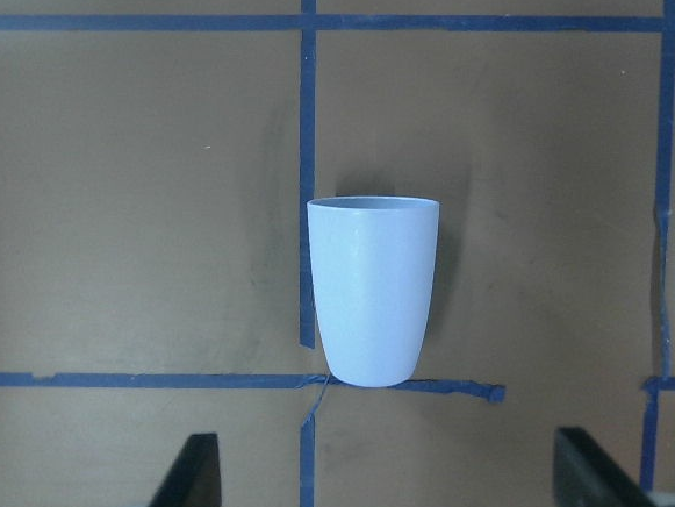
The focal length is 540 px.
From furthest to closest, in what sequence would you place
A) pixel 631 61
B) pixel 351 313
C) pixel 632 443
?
pixel 632 443
pixel 631 61
pixel 351 313

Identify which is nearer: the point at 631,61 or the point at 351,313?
the point at 351,313

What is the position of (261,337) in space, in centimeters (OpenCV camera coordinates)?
(-5.1, 5.7, 36.7)

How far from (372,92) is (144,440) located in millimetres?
282

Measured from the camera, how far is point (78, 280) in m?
0.365

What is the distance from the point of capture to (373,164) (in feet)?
1.161

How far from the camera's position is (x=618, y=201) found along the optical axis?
1.161 feet

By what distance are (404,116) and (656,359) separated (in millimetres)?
237

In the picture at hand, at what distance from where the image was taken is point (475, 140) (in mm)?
351

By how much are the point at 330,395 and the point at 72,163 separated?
0.232m

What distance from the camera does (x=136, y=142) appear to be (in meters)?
0.355

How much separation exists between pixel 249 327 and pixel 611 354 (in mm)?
246

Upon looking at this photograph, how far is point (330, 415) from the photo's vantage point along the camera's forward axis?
0.372 metres

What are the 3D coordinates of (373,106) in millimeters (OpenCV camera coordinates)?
(23, -96, 350)

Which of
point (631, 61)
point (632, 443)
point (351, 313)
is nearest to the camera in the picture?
point (351, 313)

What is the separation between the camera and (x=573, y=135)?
35.0 centimetres

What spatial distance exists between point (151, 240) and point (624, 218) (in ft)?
1.032

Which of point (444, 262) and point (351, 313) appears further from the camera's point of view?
point (444, 262)

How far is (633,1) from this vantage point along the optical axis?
341 millimetres

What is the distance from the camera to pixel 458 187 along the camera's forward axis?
13.95 inches

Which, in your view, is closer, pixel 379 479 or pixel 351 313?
pixel 351 313

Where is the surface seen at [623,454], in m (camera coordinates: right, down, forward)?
(0.198, 0.139, 0.372)

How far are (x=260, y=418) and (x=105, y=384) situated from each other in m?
0.109
